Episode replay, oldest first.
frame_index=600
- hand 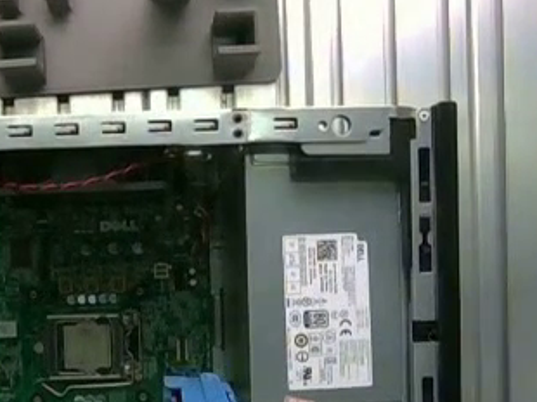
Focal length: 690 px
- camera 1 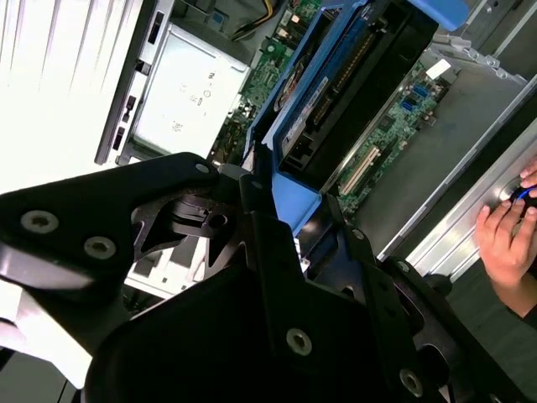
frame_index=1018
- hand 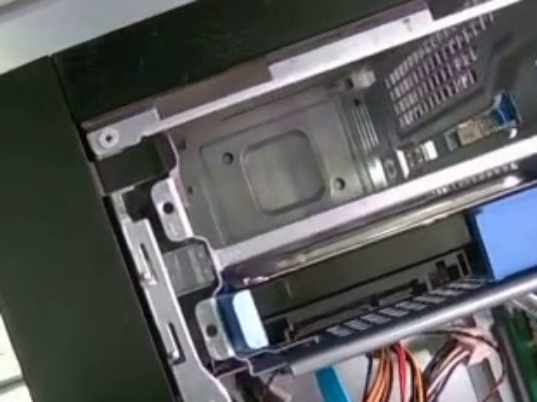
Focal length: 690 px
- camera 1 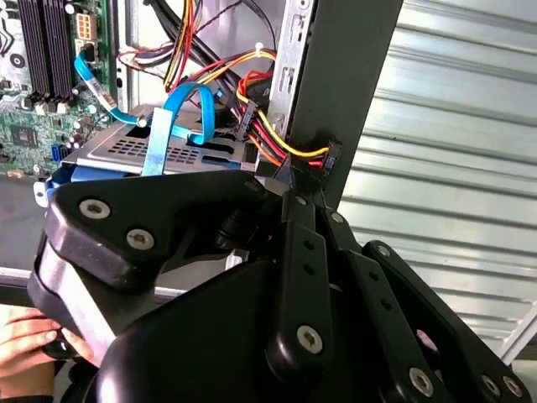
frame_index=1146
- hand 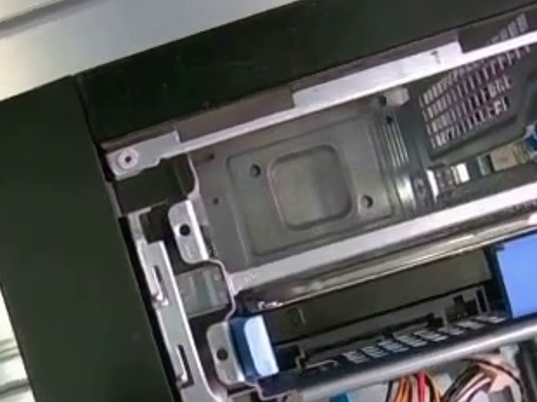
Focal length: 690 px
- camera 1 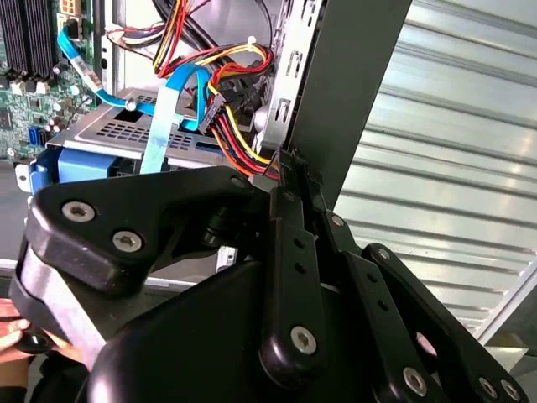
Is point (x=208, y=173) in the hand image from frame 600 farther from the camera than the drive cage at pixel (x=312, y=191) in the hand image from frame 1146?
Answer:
Yes
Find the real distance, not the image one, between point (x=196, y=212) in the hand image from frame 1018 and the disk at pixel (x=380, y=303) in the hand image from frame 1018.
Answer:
~163 mm
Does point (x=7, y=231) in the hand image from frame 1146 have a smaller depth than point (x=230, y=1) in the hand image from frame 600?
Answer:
Yes
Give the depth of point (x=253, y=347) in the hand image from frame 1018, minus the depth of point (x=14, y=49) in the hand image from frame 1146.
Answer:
-169 mm
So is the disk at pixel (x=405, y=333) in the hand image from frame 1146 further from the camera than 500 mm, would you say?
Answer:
No
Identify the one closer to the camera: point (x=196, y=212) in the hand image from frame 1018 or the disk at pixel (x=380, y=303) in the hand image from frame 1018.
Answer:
The disk at pixel (x=380, y=303) in the hand image from frame 1018
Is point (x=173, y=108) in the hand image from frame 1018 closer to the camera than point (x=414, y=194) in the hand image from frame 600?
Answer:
Yes
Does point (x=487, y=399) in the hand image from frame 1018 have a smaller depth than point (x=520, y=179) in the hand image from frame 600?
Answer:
Yes
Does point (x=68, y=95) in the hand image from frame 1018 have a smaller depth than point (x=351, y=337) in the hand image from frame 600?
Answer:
Yes
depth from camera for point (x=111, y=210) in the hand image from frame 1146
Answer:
~175 mm
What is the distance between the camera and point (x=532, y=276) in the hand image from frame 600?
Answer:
~535 mm
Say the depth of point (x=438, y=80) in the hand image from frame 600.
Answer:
~537 mm
